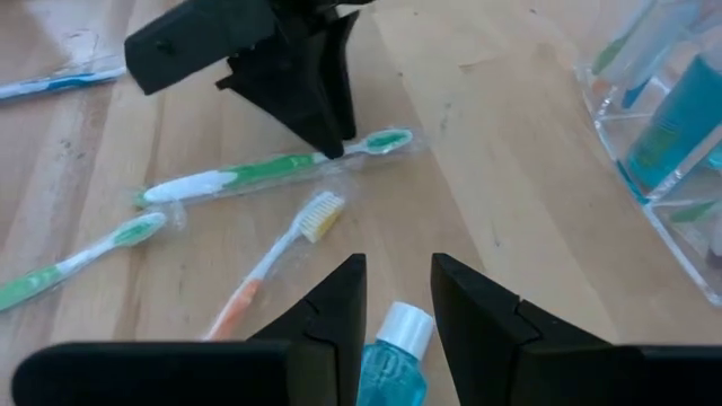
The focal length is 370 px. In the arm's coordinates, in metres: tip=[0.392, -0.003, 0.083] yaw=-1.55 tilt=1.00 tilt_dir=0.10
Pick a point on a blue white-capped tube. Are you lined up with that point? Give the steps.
Blue white-capped tube: at (394, 350)
Where the gripper would land if lowered straight down: (404, 331)
Error right in the picture: about -0.005 m
Error up in the picture: about -0.007 m
Picture right, in the arm's axes = (cos(yaw), sin(yaw)) = (cos(-1.55), sin(-1.55)) = (0.021, -1.000)
Picture up, in the arm's axes = (-sin(yaw), cos(yaw)) = (1.000, 0.021)
Move = error right * picture right + error up * picture up = -0.005 * (0.021, -1.000) + (-0.007) * (1.000, 0.021) = (-0.007, 0.005) m
New position = tip + move = (0.392, -0.003) + (-0.007, 0.005) = (0.385, 0.002) m
Distance to move = sqrt((-0.007)^2 + 0.005^2) = 0.009 m
Lined up (within 0.02 m)? 0.009 < 0.02, so yes
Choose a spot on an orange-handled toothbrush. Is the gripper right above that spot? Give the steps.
Orange-handled toothbrush: at (271, 262)
Where the gripper would land if lowered straight down: (404, 331)
Error right in the picture: about -0.072 m
Error up in the picture: about 0.046 m
Picture right, in the arm's axes = (cos(yaw), sin(yaw)) = (cos(-1.55), sin(-1.55)) = (0.021, -1.000)
Picture up, in the arm's axes = (-sin(yaw), cos(yaw)) = (1.000, 0.021)
Move = error right * picture right + error up * picture up = -0.072 * (0.021, -1.000) + 0.046 * (1.000, 0.021) = (0.044, 0.073) m
New position = tip + move = (0.392, -0.003) + (0.044, 0.073) = (0.436, 0.070) m
Distance to move = sqrt(0.044^2 + 0.073^2) = 0.085 m
Lined up (within 0.02 m)? 0.085 >= 0.02, so no
